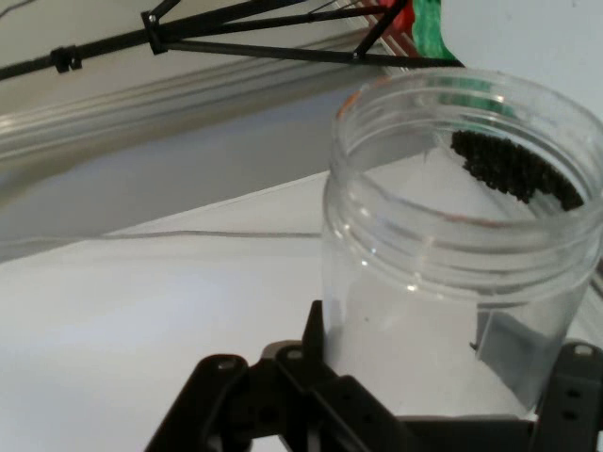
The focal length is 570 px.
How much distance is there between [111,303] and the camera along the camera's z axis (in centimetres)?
82.1

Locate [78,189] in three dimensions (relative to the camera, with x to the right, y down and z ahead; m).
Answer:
(-0.406, -0.069, 1.051)

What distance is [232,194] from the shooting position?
0.988 m

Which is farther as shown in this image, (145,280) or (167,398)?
(145,280)

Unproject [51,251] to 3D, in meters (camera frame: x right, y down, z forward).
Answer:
(-0.395, 0.039, 0.912)

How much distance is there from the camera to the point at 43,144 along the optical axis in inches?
43.29

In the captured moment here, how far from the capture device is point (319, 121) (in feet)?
3.599

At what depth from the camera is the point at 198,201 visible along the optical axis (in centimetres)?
98.8

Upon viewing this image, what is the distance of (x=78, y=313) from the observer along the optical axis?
814 mm

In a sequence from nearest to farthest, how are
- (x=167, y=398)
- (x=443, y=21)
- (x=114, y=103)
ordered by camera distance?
(x=167, y=398) → (x=443, y=21) → (x=114, y=103)

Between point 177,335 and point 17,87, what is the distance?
0.908 metres

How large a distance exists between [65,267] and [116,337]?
172 millimetres

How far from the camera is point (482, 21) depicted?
28.54 inches

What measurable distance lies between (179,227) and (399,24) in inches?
23.26

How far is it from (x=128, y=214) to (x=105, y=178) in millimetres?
124

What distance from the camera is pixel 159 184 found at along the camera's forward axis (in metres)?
1.036

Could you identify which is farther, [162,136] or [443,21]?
[162,136]
